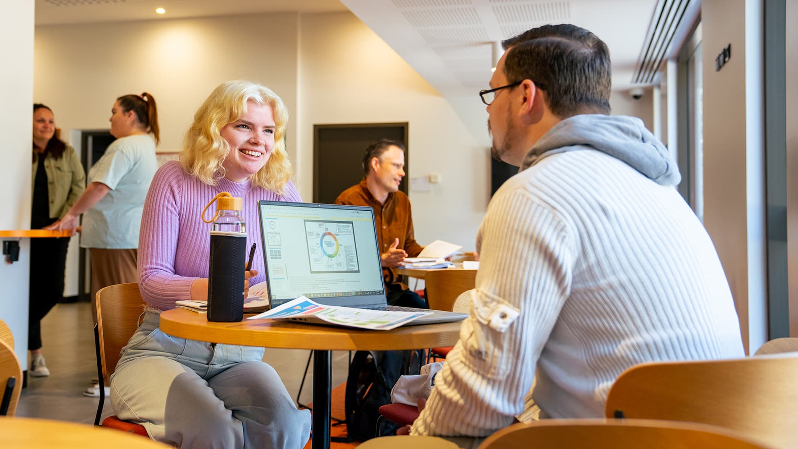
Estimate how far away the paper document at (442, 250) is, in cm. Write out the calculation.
Edges: (417, 257), (461, 247)
Physical span ≈ 28.4 cm
Apparent span = sqrt((461 - 417)^2 + (257 - 247)^2) = 45 px
Focal length ≈ 660 px
Distance from the camera = focal length * physical span / apparent span = 660 * 28.4 / 45 = 416.5 cm
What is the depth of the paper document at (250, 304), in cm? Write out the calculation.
Edges: (176, 307), (267, 286)
Physical span ≈ 23.3 cm
Apparent span = sqrt((267 - 176)^2 + (307 - 286)^2) = 93 px
Distance from the camera = focal length * physical span / apparent span = 660 * 23.3 / 93 = 165.4 cm
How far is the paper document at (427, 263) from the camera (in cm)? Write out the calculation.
Edges: (403, 262), (453, 265)
Physical span ≈ 27.6 cm
Apparent span = sqrt((453 - 403)^2 + (265 - 262)^2) = 50 px
Distance from the camera = focal length * physical span / apparent span = 660 * 27.6 / 50 = 364.3 cm
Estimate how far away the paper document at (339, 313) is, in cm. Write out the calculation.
Edges: (249, 318), (428, 313)
Physical span ≈ 37.3 cm
Apparent span = sqrt((428 - 249)^2 + (318 - 313)^2) = 179 px
Distance from the camera = focal length * physical span / apparent span = 660 * 37.3 / 179 = 137.5 cm
